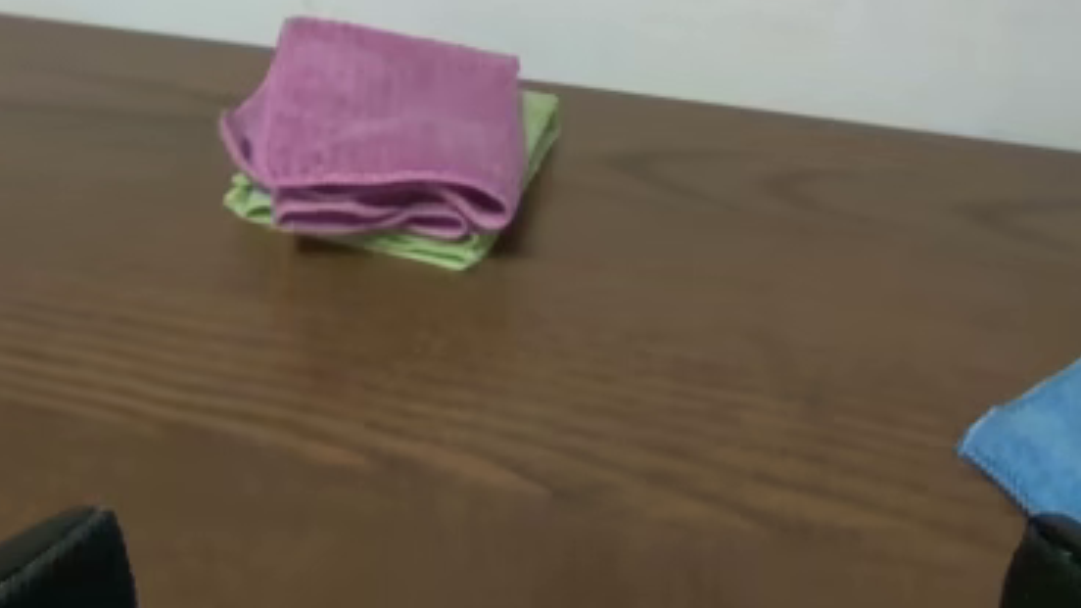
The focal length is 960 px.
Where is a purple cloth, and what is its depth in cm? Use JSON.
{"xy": [380, 133], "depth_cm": 42.3}
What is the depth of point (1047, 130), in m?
0.620
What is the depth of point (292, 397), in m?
0.357
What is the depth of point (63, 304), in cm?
39.4
